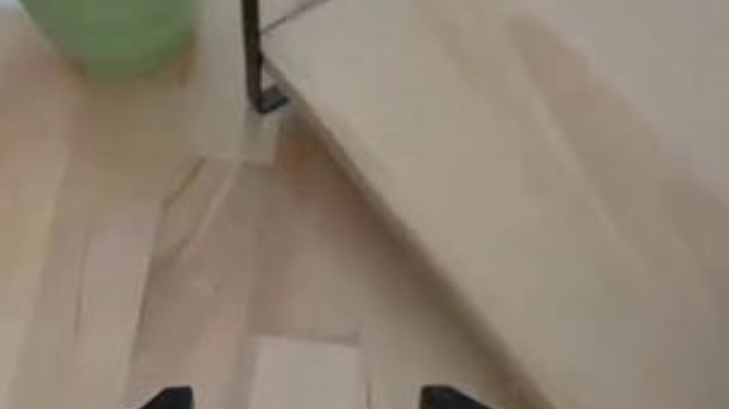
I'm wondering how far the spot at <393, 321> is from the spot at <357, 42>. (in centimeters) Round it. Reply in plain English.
The distance of the spot at <357, 42> from the spot at <393, 321> is about 12 cm.
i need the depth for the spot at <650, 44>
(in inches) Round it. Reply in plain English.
The camera sees the spot at <650, 44> at a depth of 14 in.
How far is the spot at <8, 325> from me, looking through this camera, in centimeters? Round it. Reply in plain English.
Along the camera's viewing axis, the spot at <8, 325> is 30 cm out.
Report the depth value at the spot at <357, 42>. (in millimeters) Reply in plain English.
The depth of the spot at <357, 42> is 331 mm.
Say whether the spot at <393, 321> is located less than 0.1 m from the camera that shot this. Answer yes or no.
no
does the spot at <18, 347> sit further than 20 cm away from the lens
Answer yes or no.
yes
